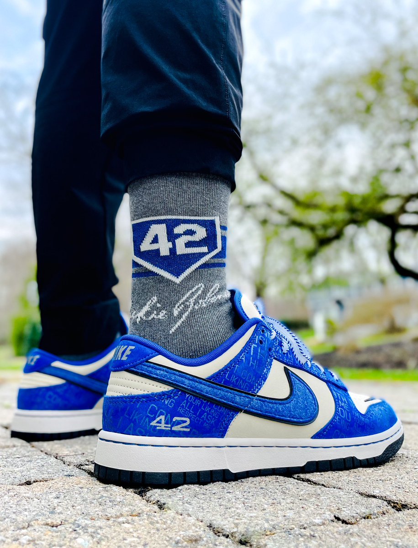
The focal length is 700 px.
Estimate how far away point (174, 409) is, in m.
0.660
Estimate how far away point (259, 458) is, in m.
0.678
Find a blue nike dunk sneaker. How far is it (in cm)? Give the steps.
Pixel: (235, 412)
Edge pixels: (103, 412), (393, 412)
Apparent size = 393 - 103 = 290 px
True size: about 28.0 cm
Depth = focal length * true size / apparent size = 700 * 28.0 / 290 = 67.6 cm
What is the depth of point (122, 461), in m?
0.641
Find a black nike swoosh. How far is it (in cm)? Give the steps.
Pixel: (238, 397)
Edge pixels: (128, 370), (317, 411)
Apparent size = sqrt((317 - 128)^2 + (411 - 370)^2) = 193 px
True size: about 18.9 cm
Depth = focal length * true size / apparent size = 700 * 18.9 / 193 = 68.5 cm
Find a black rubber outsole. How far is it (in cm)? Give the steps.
Pixel: (230, 476)
Edge pixels: (101, 480), (397, 451)
Apparent size = sqrt((397 - 101)^2 + (480 - 451)^2) = 297 px
True size: about 27.4 cm
Depth = focal length * true size / apparent size = 700 * 27.4 / 297 = 64.6 cm
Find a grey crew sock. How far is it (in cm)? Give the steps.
Pixel: (180, 261)
Edge pixels: (177, 174), (185, 356)
Apparent size = sqrt((185 - 177)^2 + (356 - 174)^2) = 182 px
True size: about 18.1 cm
Depth = focal length * true size / apparent size = 700 * 18.1 / 182 = 69.6 cm
